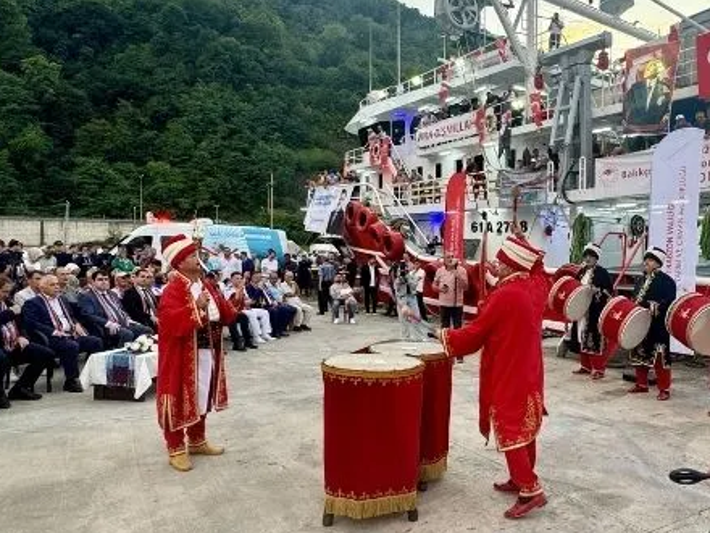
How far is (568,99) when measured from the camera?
16.6 m

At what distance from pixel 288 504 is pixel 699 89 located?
12.8 metres

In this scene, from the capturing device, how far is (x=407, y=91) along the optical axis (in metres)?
29.3

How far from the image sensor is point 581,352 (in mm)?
8112

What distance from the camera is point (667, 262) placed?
810 centimetres

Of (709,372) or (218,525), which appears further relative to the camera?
(709,372)

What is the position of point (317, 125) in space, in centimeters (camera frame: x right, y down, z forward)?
(-344, -1406, 6431)

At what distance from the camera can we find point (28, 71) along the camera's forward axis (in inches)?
2297

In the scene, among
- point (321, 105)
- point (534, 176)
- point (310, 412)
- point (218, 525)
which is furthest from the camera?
point (321, 105)

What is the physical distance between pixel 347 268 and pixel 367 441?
49.9 feet

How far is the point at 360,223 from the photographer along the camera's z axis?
286 inches

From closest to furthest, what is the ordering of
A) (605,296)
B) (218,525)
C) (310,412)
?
(218,525) < (310,412) < (605,296)

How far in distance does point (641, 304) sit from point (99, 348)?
6.61 meters

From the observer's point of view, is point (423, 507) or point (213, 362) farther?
point (213, 362)

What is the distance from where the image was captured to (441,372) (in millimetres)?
4336

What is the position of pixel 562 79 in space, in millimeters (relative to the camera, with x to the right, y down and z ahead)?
(5652, -5070, 16601)

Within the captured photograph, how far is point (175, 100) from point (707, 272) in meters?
58.2

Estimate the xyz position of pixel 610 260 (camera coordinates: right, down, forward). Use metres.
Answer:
(5.32, -0.12, 12.62)

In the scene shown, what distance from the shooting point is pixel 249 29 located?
7351 cm

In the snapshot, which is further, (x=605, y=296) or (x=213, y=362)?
(x=605, y=296)

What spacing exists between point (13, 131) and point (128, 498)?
57537mm

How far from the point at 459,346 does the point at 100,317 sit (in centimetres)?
630

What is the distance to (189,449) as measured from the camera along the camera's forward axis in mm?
5248
